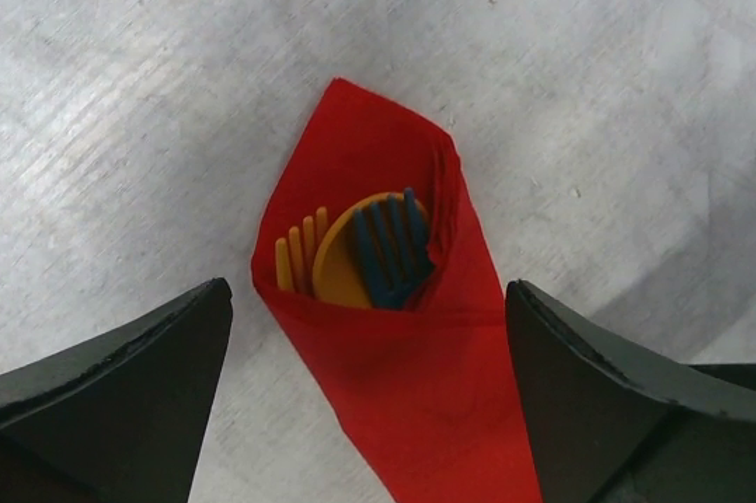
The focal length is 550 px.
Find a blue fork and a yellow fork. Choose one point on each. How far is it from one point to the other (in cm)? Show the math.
Blue fork: pixel (396, 266), depth ≈ 16.2 cm
Yellow fork: pixel (296, 255), depth ≈ 15.6 cm
Offset across the image ≈ 2.8 cm
Depth offset = 16.2 - 15.6 = 0.6 cm
Distance = √(offset across the image² + depth offset²) = √(2.8² + 0.6²) = 2.9 cm
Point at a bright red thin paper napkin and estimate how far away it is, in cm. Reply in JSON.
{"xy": [417, 383], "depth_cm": 16.5}
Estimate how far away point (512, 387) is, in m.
0.176
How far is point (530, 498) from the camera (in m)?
0.188
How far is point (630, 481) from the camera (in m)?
0.074
